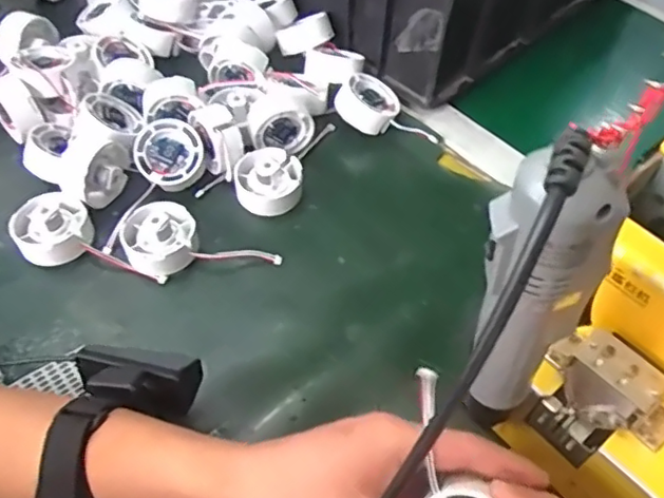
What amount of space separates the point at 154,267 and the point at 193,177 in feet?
0.311

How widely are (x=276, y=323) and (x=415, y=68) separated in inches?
11.23

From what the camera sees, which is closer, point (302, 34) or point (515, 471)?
point (515, 471)

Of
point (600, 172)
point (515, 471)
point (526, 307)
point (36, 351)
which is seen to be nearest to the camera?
point (600, 172)

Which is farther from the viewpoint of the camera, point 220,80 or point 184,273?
point 220,80

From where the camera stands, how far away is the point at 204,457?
31.0 cm

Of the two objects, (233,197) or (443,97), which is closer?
(233,197)

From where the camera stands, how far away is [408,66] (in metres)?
0.591

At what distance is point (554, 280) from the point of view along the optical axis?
9.12 inches

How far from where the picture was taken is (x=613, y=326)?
0.351 meters

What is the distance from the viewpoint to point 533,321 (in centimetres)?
25.8

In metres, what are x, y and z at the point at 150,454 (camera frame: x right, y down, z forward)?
(-0.090, 0.101, 0.312)

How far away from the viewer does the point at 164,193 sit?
1.710ft

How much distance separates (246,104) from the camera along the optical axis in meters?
0.554

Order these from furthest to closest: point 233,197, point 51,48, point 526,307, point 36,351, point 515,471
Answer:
point 51,48, point 233,197, point 36,351, point 515,471, point 526,307

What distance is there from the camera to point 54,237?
47.9cm

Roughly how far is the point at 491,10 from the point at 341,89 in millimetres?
152

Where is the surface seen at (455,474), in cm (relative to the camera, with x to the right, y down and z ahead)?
(6.0, 11.0, 30.9)

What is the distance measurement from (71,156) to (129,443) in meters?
0.267

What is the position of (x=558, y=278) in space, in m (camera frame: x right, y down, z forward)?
(0.082, 0.011, 0.231)

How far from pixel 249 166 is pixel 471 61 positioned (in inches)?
9.62

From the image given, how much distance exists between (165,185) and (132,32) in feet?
0.688

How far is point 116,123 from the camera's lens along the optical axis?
1.764ft
